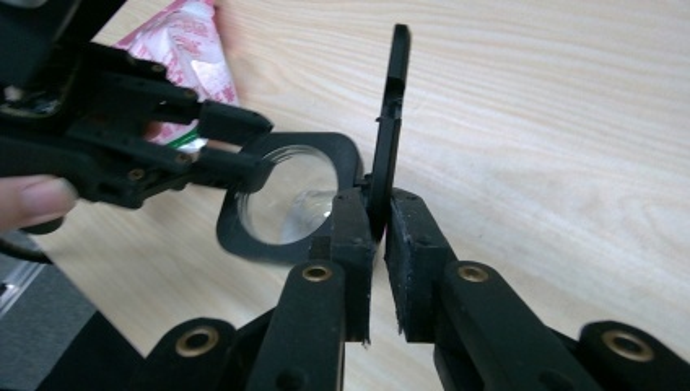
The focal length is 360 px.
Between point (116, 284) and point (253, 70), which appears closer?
point (116, 284)

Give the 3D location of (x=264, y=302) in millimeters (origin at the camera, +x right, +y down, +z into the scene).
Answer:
(-57, 77, 254)

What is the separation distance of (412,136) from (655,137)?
0.512ft

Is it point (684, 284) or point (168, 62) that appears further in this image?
point (168, 62)

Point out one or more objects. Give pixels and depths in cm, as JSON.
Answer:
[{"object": "hinged lid", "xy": [394, 123], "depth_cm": 9.6}]

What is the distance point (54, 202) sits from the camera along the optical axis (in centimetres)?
14.1

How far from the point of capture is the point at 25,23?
0.125 m

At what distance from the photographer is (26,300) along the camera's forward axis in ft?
3.587

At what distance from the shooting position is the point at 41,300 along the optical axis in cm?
107.8

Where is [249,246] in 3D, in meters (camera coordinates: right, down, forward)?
(-0.047, 0.026, 0.177)

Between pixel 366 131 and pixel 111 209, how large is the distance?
0.246 metres

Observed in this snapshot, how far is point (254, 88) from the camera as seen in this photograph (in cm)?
33.6

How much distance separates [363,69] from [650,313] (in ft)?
0.853

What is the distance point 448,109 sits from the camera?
27.4 centimetres

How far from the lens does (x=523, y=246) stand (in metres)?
0.224

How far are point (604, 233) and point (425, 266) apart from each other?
0.653ft

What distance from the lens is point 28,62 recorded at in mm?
132

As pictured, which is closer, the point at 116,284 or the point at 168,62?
the point at 116,284
